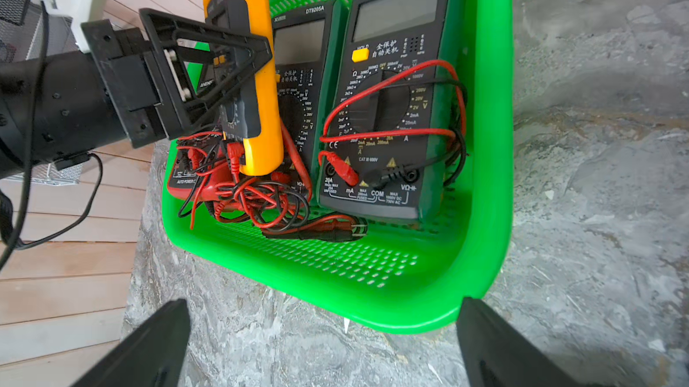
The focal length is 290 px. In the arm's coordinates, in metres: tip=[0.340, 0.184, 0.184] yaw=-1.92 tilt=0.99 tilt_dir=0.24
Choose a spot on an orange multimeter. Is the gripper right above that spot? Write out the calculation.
Orange multimeter: at (261, 119)
Where the gripper would land: (424, 293)
Gap right in the image ≈ -0.096 m
Gap up in the image ≈ 0.105 m
Image right, in the arm's axes = (cos(yaw), sin(yaw)) = (cos(-1.92), sin(-1.92)) = (-0.342, -0.940)
Image up, in the arm's axes = (-sin(yaw), cos(yaw)) = (0.940, -0.342)
Move = gap right × image right + gap up × image up = -0.096 × (-0.342, -0.940) + 0.105 × (0.940, -0.342) = (0.132, 0.054) m
Goal = tip + move = (0.340, 0.184) + (0.132, 0.054) = (0.472, 0.238) m
Length of the move = √(0.132² + 0.054²) = 0.143 m
Lined up (within 0.02 m)? 0.143 ≥ 0.02, so no
